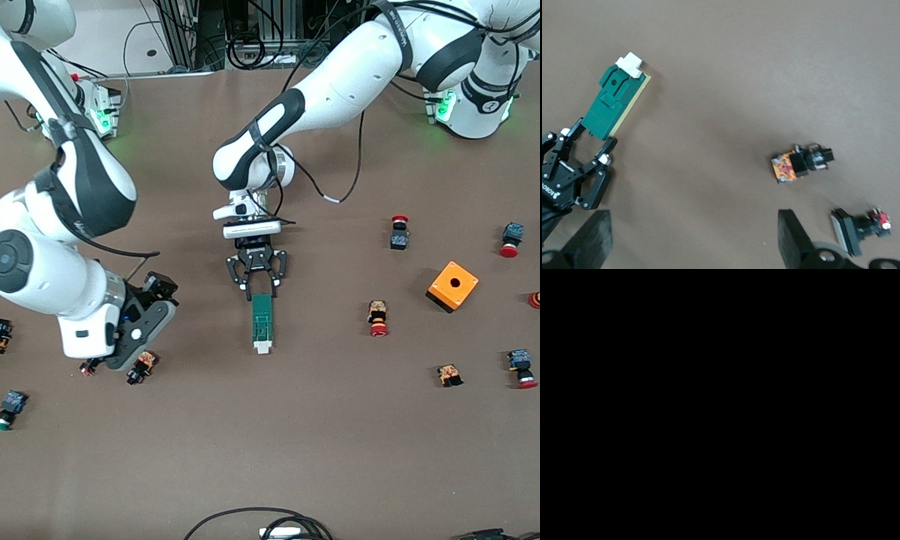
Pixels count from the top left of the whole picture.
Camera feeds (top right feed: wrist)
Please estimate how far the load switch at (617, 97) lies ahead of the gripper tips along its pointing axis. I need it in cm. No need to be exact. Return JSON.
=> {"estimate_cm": 24}
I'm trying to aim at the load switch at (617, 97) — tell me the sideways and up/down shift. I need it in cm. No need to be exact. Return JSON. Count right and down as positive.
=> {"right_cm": -12, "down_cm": -6}
